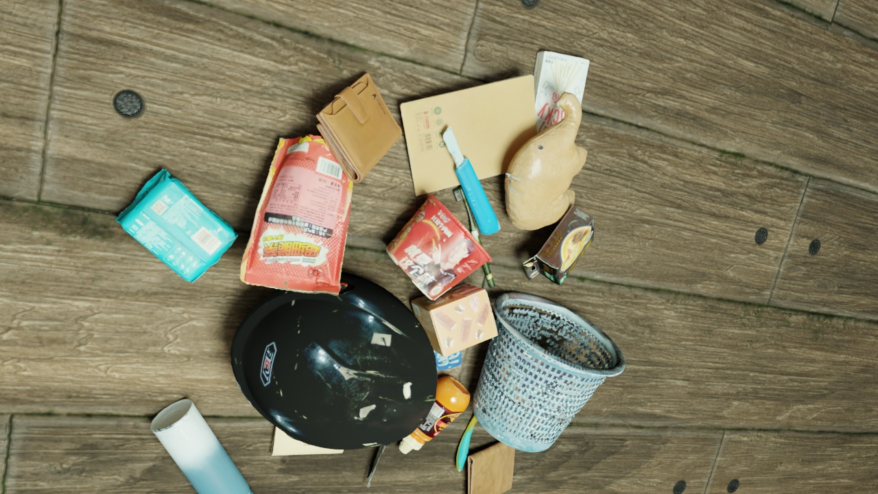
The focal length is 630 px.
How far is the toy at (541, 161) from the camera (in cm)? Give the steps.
Endpoints: (581, 111), (505, 208)
Physical span ~ 19.0 cm
Span in the image = sqrt((581 - 505)**2 + (208 - 111)**2) = 123 px
Distance from the camera = focal length * physical span / span in the image = 630 * 19.0 / 123 = 97.3 cm
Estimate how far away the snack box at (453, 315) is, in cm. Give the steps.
Endpoints: (418, 321), (489, 298)
Physical span ~ 11.4 cm
Span in the image = sqrt((489 - 418)**2 + (321 - 298)**2) = 75 px
Distance from the camera = focal length * physical span / span in the image = 630 * 11.4 / 75 = 95.8 cm
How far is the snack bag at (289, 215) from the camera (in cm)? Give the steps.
Endpoints: (307, 135), (289, 291)
Physical span ~ 20.8 cm
Span in the image = sqrt((307 - 289)**2 + (291 - 135)**2) = 157 px
Distance from the camera = focal length * physical span / span in the image = 630 * 20.8 / 157 = 83.5 cm
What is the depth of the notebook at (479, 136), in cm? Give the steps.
Endpoints: (406, 149), (536, 119)
Physical span ~ 20.1 cm
Span in the image = sqrt((536 - 406)**2 + (149 - 119)**2) = 133 px
Distance from the camera = focal length * physical span / span in the image = 630 * 20.1 / 133 = 95.2 cm
